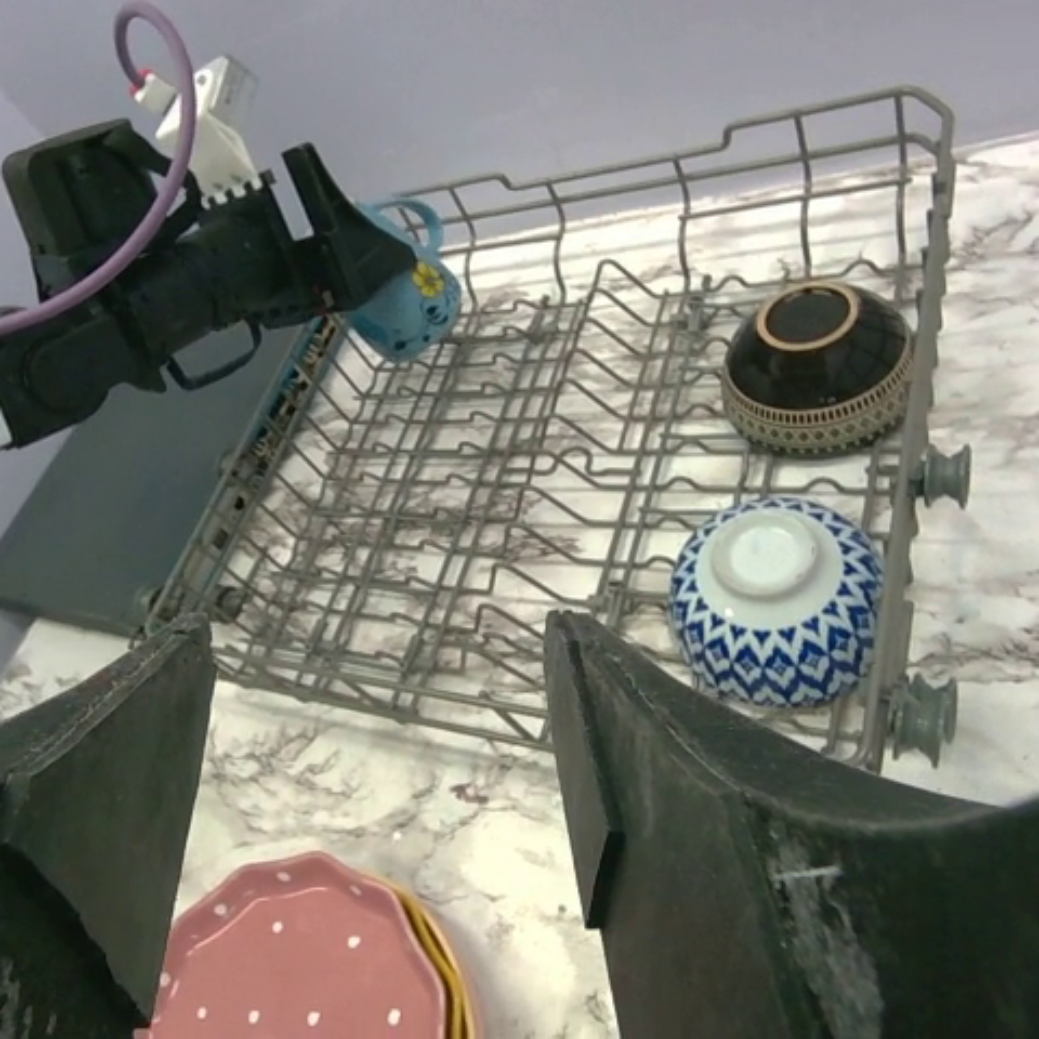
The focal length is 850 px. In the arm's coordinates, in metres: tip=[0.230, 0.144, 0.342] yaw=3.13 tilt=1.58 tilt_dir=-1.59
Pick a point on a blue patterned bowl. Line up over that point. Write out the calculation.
Blue patterned bowl: pixel (778, 583)
Spot straight below the gripper: (767, 999)
Error right in the image ≈ 0.061 m
Error up in the image ≈ 0.161 m
Image right, in the arm's axes = (cos(yaw), sin(yaw)) = (cos(3.13), sin(3.13)) = (-1.000, 0.012)
Image up, in the arm's axes = (-sin(yaw), cos(yaw)) = (-0.012, -1.000)
Move = error right * image right + error up * image up = 0.061 * (-1.000, 0.012) + 0.161 * (-0.012, -1.000) = (-0.063, -0.160) m
New position = tip + move = (0.230, 0.144) + (-0.063, -0.160) = (0.167, -0.016) m
Distance to move = sqrt((-0.063)^2 + (-0.160)^2) = 0.172 m
Already lined up (within 0.02 m)? 0.172 >= 0.02, so no
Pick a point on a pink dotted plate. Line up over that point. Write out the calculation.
Pink dotted plate: pixel (301, 947)
Spot straight below the gripper: (767, 999)
Error right in the image ≈ -0.216 m
Error up in the image ≈ 0.039 m
Image right, in the arm's axes = (cos(yaw), sin(yaw)) = (cos(3.13), sin(3.13)) = (-1.000, 0.012)
Image up, in the arm's axes = (-sin(yaw), cos(yaw)) = (-0.012, -1.000)
Move = error right * image right + error up * image up = -0.216 * (-1.000, 0.012) + 0.039 * (-0.012, -1.000) = (0.216, -0.042) m
New position = tip + move = (0.230, 0.144) + (0.216, -0.042) = (0.446, 0.102) m
Distance to move = sqrt(0.216^2 + (-0.042)^2) = 0.220 m
Already lined up (within 0.02 m)? 0.220 >= 0.02, so no
